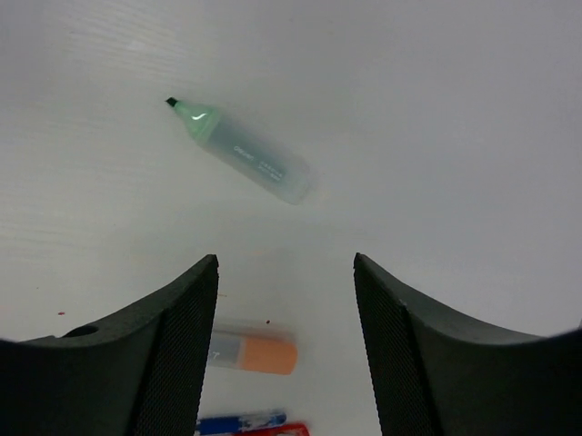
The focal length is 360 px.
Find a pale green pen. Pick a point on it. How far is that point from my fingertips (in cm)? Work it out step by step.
Where the fingertips would meet: pixel (284, 268), depth: about 14.9 cm
Pale green pen: pixel (277, 170), depth: about 24.7 cm
Ahead = object depth - fingertip depth = 24.7 - 14.9 = 9.8 cm
Right of the fingertips: about -0.6 cm
Down from the fingertips: about -5.4 cm
Distance = sqrt(ahead^2 + right^2 + down^2) = sqrt(9.8^2 + (-0.6)^2 + (-5.4)^2) = 11.2 cm
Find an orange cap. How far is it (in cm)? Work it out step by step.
Location: (274, 356)
Edges: (267, 371), (271, 339)
Size in the image = sqrt((271 - 267)^2 + (371 - 339)^2) = 32 px
Physical size: about 2.3 cm
Depth = focal length * physical size / size in the image = 360 * 2.3 / 32 = 25.9 cm
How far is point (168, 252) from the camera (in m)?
0.236
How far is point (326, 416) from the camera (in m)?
0.303
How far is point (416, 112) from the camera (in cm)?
27.1
